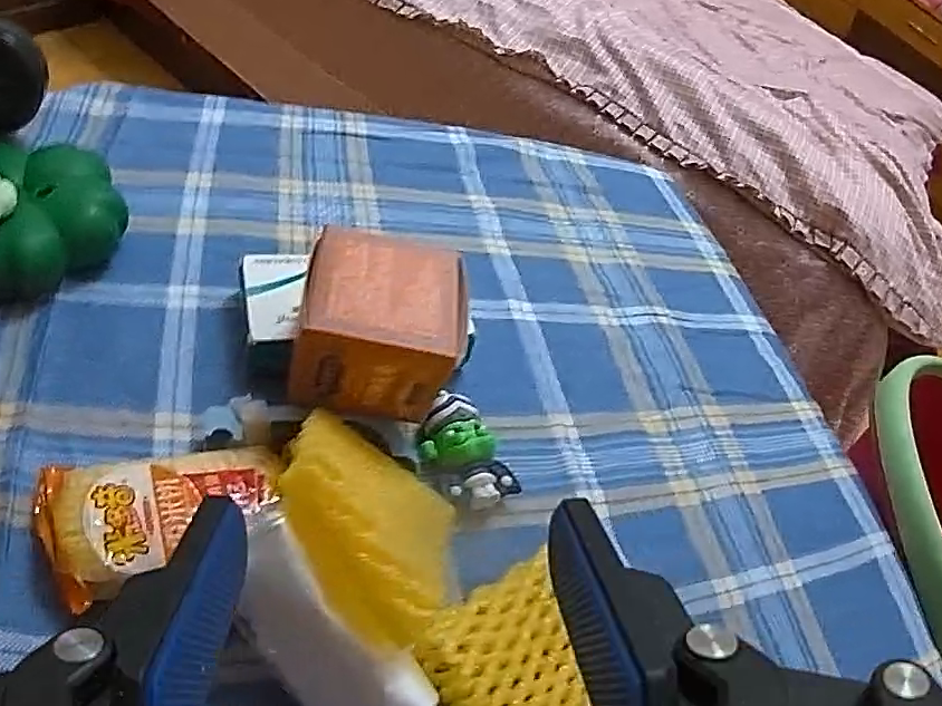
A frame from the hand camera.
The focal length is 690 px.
If the green pumpkin toy were picked up and set down at the orange cardboard box located at x=386, y=305, which way would it have moved across the image: left or right?

right

In the robot's view, is the orange cardboard box located at x=386, y=305 wider than 1 in? Write 1 for yes and 0 for no.

1

